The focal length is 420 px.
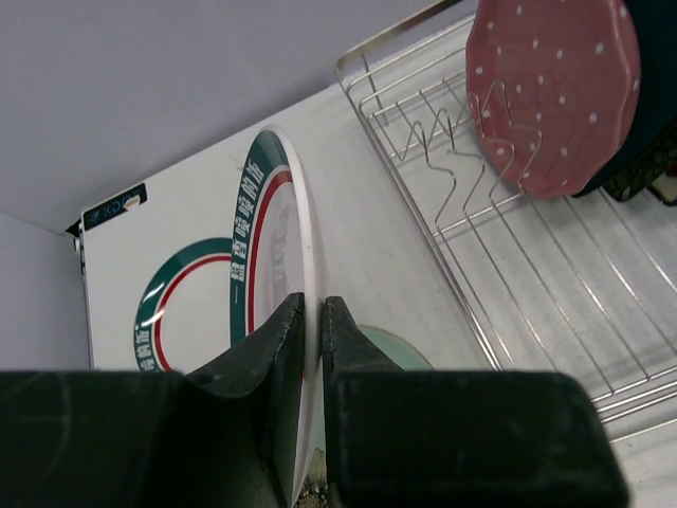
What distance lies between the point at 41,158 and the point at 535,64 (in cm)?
56.0

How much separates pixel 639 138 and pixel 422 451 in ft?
1.246

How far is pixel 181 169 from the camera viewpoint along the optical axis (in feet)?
1.926

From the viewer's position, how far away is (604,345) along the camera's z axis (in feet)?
1.215

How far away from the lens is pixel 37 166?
51.9 centimetres

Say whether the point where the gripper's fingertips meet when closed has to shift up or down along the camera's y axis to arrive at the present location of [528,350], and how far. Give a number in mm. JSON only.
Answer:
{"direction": "down", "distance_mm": 70}

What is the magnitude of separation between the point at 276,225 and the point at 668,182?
0.355 meters

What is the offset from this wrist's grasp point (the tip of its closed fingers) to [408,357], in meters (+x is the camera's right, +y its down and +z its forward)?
(0.080, 0.077, 0.245)

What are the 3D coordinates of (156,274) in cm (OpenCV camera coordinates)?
(-21.8, 2.1, 51.7)

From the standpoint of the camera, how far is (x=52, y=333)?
0.548 m

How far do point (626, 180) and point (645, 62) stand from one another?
107mm

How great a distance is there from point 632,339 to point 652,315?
0.091ft

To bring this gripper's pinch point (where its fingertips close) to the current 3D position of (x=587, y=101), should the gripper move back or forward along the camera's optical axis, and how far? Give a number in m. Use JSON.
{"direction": "forward", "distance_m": 0.162}

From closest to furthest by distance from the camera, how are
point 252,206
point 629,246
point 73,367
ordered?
point 252,206, point 629,246, point 73,367

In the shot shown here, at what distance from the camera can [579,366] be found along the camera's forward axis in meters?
0.371

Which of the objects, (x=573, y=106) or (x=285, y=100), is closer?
(x=573, y=106)

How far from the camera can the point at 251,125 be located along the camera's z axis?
58.5 centimetres

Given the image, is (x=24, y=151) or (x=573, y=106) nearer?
(x=573, y=106)

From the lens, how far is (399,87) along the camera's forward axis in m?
0.524

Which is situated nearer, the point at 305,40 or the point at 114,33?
the point at 114,33

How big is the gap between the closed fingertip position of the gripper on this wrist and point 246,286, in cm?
11.0

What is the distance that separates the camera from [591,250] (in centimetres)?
39.9

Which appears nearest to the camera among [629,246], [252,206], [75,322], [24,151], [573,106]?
[252,206]

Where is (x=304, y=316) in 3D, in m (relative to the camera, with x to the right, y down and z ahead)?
(-0.008, 0.018, 0.126)

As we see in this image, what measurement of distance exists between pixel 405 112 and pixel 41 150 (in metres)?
0.448

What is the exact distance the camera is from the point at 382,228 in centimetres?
47.0

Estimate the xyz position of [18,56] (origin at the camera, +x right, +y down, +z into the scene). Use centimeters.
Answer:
(-30.5, -19.6, 40.1)
